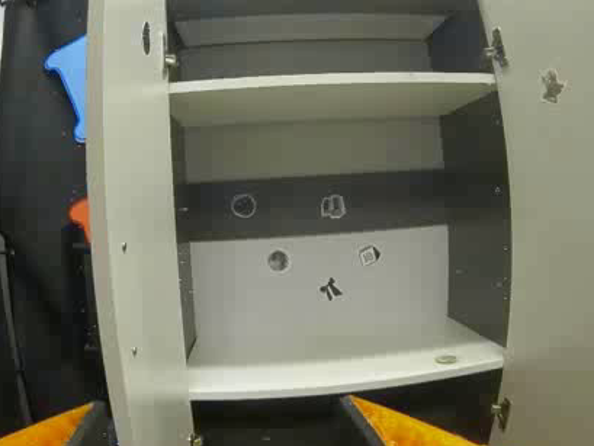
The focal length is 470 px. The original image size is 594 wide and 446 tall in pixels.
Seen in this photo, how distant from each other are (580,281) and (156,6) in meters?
0.585

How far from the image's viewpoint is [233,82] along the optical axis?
50.3 centimetres

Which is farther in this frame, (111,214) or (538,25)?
(538,25)

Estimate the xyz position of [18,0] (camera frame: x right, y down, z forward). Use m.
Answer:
(-0.703, -0.661, 0.916)

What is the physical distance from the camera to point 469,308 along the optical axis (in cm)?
71.9

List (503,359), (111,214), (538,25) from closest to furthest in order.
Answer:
1. (111,214)
2. (538,25)
3. (503,359)

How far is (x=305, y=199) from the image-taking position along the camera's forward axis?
76.7 centimetres

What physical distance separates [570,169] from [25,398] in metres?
1.279

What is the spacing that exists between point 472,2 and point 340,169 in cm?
37.7

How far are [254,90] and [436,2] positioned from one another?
1.028ft

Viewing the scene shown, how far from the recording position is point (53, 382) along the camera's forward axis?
99.1cm

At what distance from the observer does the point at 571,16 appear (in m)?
0.405

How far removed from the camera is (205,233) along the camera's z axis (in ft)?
2.447

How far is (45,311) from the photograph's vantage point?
3.203 feet

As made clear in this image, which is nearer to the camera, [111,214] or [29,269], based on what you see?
[111,214]

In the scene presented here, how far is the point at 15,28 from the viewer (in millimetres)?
917

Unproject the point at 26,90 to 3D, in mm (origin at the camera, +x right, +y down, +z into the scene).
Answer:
(-645, -365, 943)

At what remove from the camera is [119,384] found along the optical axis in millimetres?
270

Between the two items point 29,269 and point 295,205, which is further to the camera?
point 29,269

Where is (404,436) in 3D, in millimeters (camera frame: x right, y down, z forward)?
(34, 70, 121)

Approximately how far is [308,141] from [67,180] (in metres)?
0.592

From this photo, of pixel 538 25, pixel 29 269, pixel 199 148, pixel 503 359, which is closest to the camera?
pixel 538 25

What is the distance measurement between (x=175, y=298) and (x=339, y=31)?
0.520m
